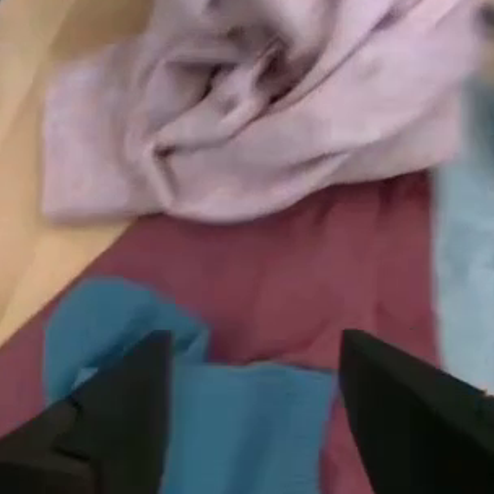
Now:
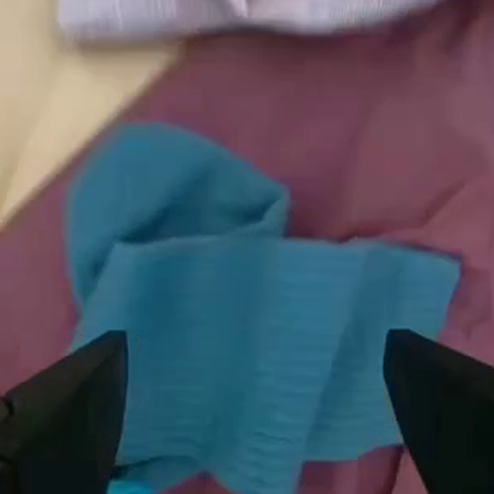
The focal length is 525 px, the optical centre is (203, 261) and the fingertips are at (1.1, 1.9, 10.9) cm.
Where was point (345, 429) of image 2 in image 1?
out of view
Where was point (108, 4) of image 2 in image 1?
[79, 194]
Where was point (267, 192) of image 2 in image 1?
[192, 329]
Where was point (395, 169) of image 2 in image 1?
[284, 311]
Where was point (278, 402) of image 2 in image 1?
[201, 485]
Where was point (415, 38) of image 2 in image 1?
[291, 219]
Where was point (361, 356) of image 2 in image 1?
[265, 450]
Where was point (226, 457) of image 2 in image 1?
out of view
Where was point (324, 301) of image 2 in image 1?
[231, 408]
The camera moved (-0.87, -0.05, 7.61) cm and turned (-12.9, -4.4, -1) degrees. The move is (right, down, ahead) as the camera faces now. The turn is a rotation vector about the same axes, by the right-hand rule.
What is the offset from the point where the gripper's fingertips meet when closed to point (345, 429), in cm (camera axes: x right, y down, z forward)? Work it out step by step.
In image 1: out of view, so can't triangulate
Depth ≈ 18.5 cm
Right of the camera = (x - centre x) · depth / focal length = (345 - 203) · 18.5 / 525 = 5.0 cm
Down from the camera = (y - centre y) · depth / focal length = (429 - 261) · 18.5 / 525 = 5.9 cm
From the fingertips = (right, down, depth) - fingertips = (5.0, 5.9, 18.5) - (1.1, 1.9, 10.9) = (3.9, 4.0, 7.6) cm
Is that point where the fingertips would close? no
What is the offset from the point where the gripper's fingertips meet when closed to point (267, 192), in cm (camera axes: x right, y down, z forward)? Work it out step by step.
In image 1: (192, 329)
Lens distortion: small
With the camera's turn undone = (192, 329) rotated by (12.9, 4.4, 1) degrees = (232, 210)
Disparity in x = 232 - 267 = -35 px
Pixels from centre = 232 - 203 = 29 px
Depth = (focal length · move right - pixels from centre · move ahead) / disparity = (525 · (-0.87) - 29 · 7.61) / (-35) = (-456.75 - 220.69) / (-35) = -677.44 / (-35) = 19.4 cm
Right of the camera = (x - centre x) · depth / focal length = (267 - 203) · 19.4 / 525 = 2.4 cm
Down from the camera = (y - centre y) · depth / focal length = (192 - 261) · 19.4 / 525 = -2.5 cm
From the fingertips = (right, down, depth) - fingertips = (2.4, -2.5, 19.4) - (1.1, 1.9, 10.9) = (1.3, -4.4, 8.5) cm
Is that point where the fingertips would close? no
